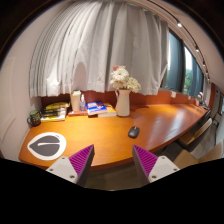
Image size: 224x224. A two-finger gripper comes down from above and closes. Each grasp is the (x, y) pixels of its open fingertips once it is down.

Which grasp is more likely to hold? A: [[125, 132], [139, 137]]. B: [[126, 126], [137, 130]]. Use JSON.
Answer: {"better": "A", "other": "finger_hits_object"}

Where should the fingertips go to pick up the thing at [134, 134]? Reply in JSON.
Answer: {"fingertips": [[127, 131], [139, 135]]}

